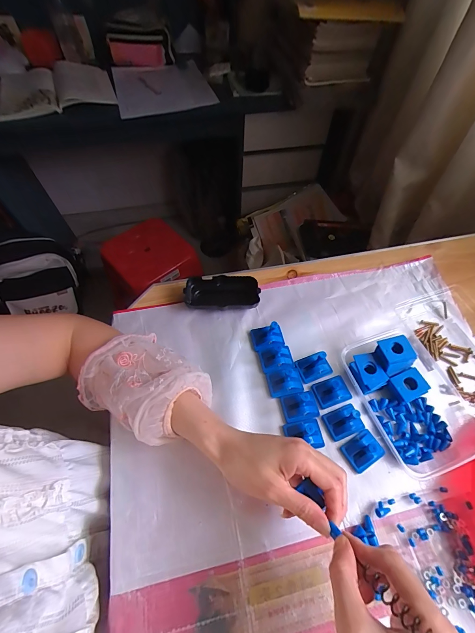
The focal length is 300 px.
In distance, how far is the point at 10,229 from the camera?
120.4cm

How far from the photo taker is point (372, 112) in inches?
38.83

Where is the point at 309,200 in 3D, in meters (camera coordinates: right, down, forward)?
(0.278, -0.451, 1.172)

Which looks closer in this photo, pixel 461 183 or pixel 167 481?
pixel 167 481

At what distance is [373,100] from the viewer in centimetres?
96.6

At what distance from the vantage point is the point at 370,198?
1.063 m

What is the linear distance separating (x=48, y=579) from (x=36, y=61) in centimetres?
140.9

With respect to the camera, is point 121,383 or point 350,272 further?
point 350,272

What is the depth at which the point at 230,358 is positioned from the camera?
422mm

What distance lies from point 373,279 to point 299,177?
83.3 centimetres

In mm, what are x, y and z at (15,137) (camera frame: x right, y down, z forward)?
(-675, -544, 922)

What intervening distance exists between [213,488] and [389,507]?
0.196 meters

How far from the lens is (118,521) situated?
32.7cm

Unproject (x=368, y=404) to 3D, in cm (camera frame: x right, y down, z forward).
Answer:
(17.2, 11.5, 39.8)

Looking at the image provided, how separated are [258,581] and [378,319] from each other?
36.3 cm

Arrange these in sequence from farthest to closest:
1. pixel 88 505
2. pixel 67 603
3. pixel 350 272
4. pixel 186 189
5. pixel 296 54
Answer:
pixel 186 189, pixel 296 54, pixel 350 272, pixel 88 505, pixel 67 603

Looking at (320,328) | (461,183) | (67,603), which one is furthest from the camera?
(461,183)

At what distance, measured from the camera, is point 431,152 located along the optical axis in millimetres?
739

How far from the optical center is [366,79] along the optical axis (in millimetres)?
919

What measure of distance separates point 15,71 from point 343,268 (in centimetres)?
129.6

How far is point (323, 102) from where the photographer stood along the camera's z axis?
94.6 cm

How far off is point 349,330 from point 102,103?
962 millimetres

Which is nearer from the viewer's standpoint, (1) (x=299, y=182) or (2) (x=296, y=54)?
(2) (x=296, y=54)
